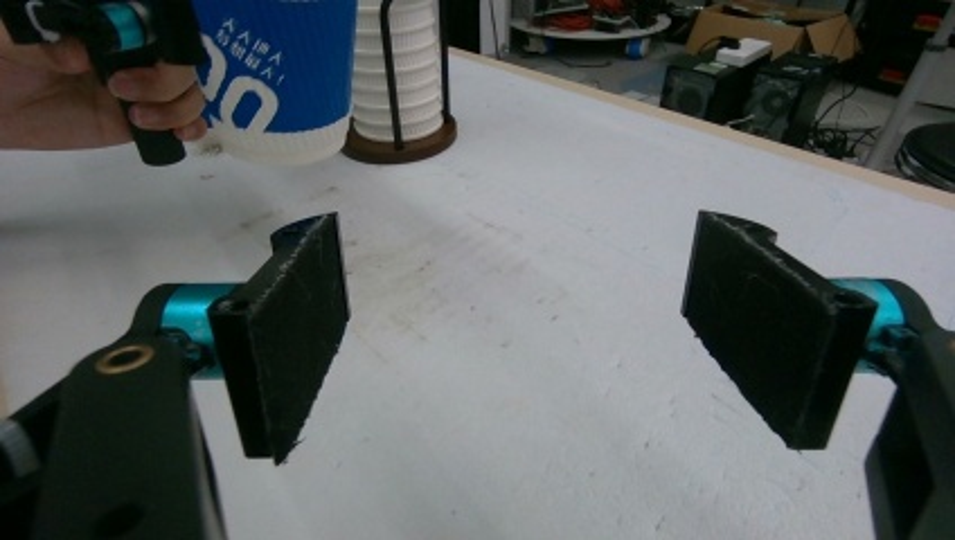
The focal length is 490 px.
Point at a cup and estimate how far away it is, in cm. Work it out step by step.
Location: (280, 41)
Opposite edges: (201, 82), (350, 82)
Size in the image = 350 − 201 = 149 px
True size ≈ 5.7 cm
Depth = focal length × true size ÷ size in the image = 490 × 5.7 ÷ 149 = 18.7 cm
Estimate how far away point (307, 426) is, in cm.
21.2
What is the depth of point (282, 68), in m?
0.183
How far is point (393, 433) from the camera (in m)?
0.209
